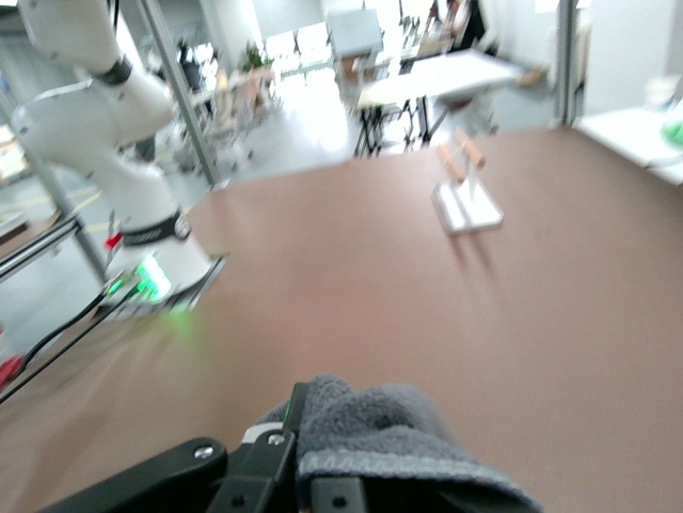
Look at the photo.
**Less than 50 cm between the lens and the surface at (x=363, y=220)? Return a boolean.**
false

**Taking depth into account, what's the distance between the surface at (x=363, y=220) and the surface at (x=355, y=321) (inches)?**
14.2

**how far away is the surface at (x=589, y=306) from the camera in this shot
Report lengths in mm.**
547

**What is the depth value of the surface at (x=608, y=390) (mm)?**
431

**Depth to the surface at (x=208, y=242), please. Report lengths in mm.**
1024

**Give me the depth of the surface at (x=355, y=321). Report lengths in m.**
0.626

